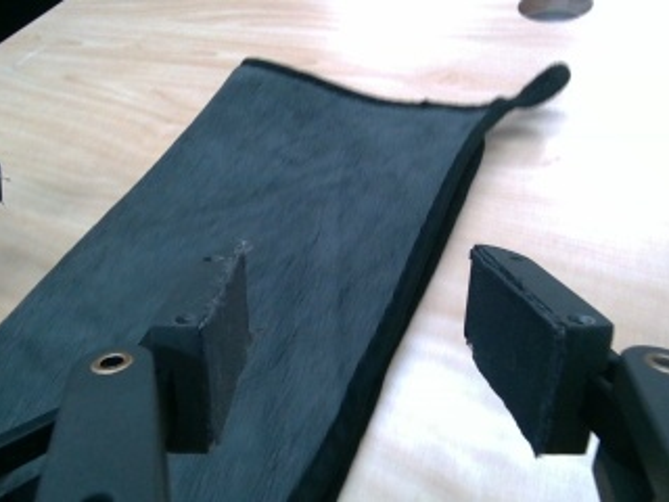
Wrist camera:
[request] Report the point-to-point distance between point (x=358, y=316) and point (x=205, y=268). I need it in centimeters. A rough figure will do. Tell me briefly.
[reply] Just about 12cm.
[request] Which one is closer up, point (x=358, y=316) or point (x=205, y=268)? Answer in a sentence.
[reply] Point (x=205, y=268) is nearer.
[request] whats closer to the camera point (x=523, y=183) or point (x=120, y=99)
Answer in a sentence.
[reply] Point (x=523, y=183) sits closer.
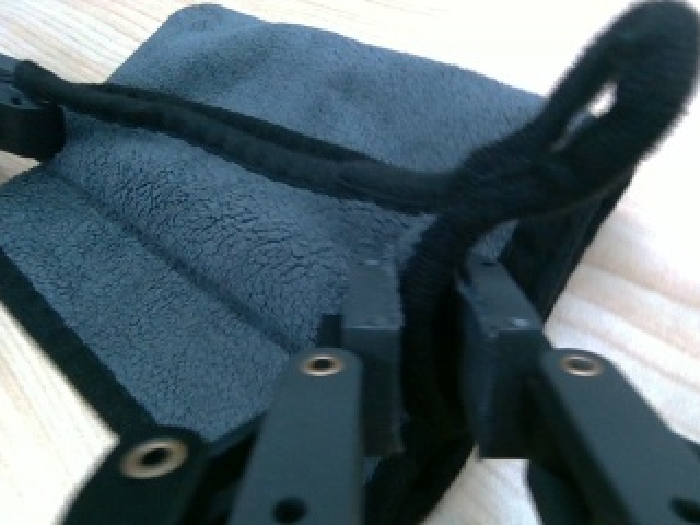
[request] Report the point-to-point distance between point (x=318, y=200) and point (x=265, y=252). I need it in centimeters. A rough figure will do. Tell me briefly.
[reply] Just about 2cm.
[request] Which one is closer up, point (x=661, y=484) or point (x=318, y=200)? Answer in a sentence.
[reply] Point (x=661, y=484) is nearer.
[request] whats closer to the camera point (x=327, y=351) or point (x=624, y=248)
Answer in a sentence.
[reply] Point (x=327, y=351) sits closer.
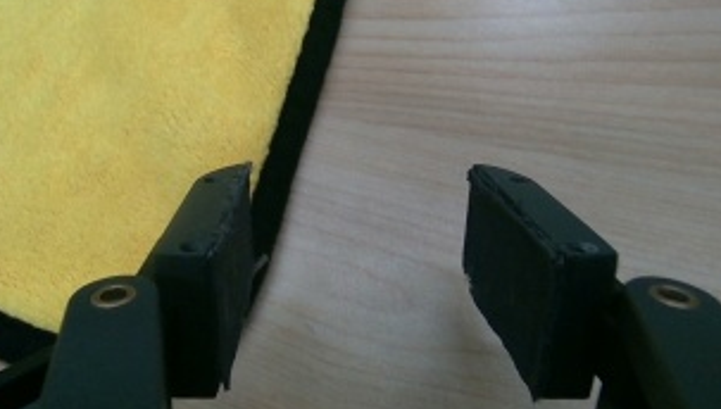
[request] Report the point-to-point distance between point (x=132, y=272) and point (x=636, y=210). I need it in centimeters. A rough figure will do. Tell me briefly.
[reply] Just about 13cm.
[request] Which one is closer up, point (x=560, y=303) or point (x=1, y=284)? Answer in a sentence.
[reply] Point (x=560, y=303) is nearer.
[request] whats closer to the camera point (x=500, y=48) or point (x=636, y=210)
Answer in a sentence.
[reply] Point (x=636, y=210) sits closer.
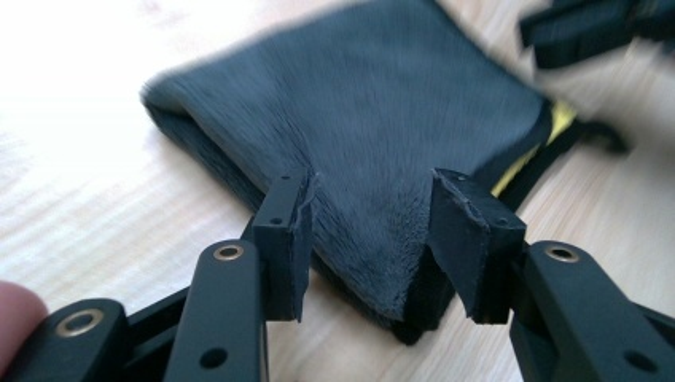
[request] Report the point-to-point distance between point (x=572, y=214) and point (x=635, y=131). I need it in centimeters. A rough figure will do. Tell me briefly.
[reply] Just about 13cm.
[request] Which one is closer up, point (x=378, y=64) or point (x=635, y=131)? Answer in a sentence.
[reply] Point (x=378, y=64) is nearer.
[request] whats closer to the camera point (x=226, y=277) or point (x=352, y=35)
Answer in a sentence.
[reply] Point (x=226, y=277) sits closer.
